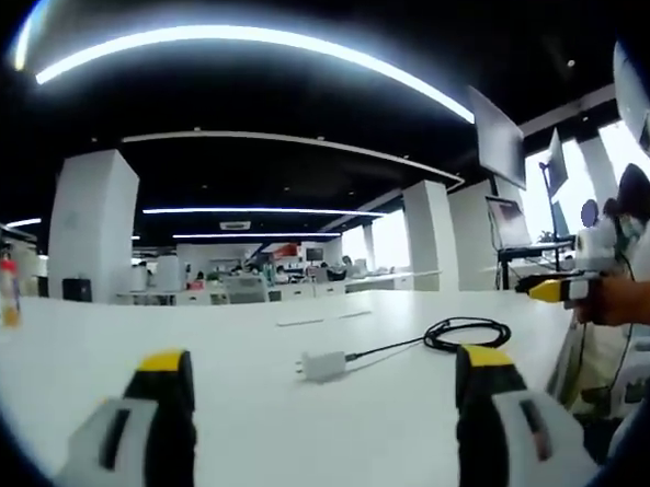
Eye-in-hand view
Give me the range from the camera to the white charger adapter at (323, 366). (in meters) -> 0.256 meters.
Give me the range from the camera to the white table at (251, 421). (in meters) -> 0.157 meters.
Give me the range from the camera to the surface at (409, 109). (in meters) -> 2.544 meters.
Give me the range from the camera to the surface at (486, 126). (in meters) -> 0.672 meters.
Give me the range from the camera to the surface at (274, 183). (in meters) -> 4.259 meters.
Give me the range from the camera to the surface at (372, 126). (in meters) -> 2.900 meters.
